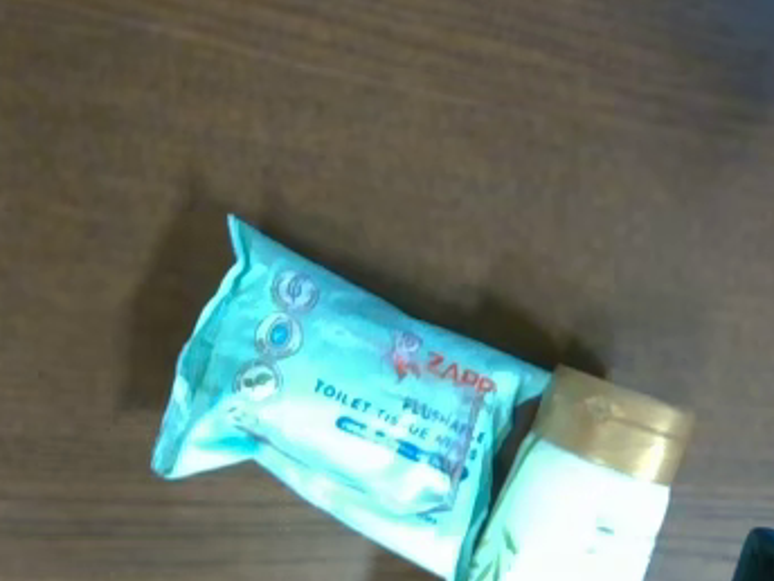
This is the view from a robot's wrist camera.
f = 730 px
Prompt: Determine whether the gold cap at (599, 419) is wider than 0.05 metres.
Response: no

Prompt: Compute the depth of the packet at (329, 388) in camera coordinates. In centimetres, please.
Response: The depth is 22.1 centimetres.

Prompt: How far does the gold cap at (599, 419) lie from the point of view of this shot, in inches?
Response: Approximately 9.2 inches.

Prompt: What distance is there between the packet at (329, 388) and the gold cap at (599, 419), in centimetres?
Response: 8.8 centimetres

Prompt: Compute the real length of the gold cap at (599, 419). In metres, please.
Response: Maybe 0.049 metres.

